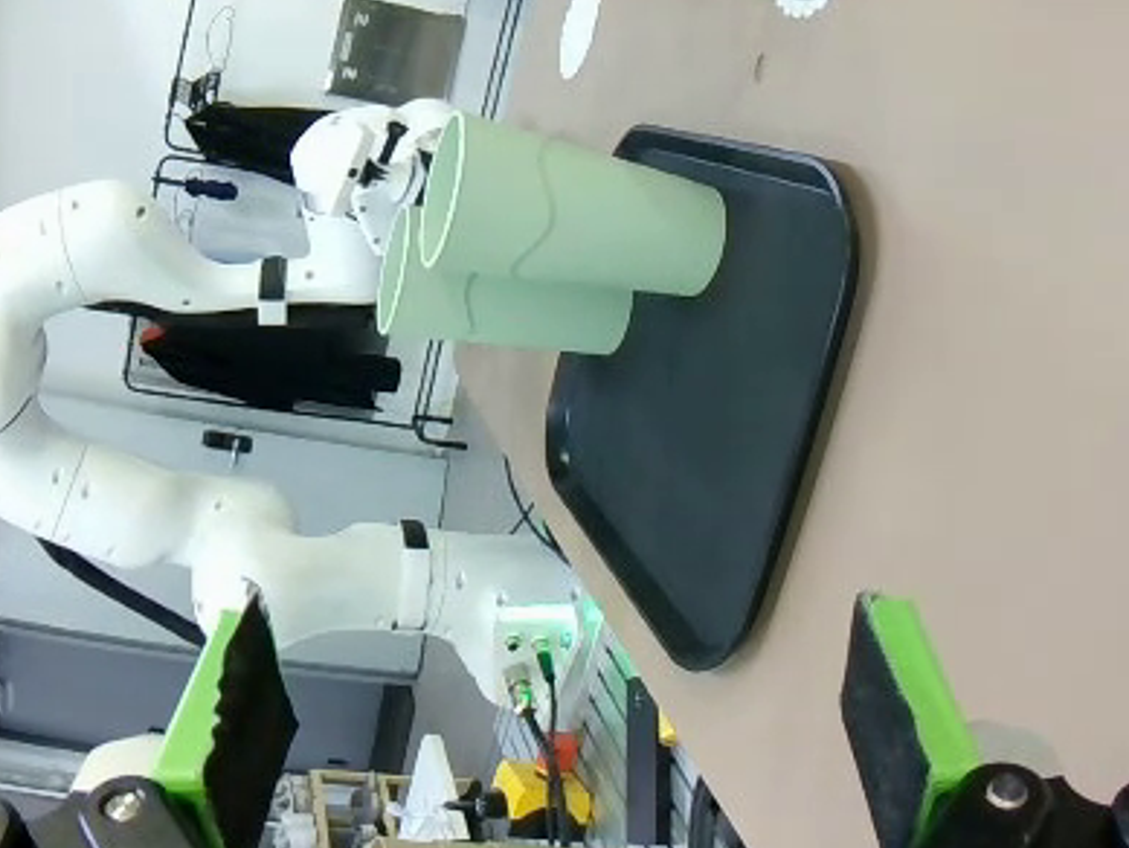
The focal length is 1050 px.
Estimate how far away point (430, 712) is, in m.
4.240
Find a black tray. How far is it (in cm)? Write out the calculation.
Pixel: (683, 437)
Edge pixels: (634, 602), (756, 147)
Apparent span = √((756 − 634)² + (602 − 147)²) = 471 px
Actual span ≈ 26.5 cm
Depth = focal length × actual span ÷ apparent span = 1050 × 26.5 ÷ 471 = 59.1 cm
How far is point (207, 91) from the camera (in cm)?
390.3
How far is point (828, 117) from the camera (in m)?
0.497
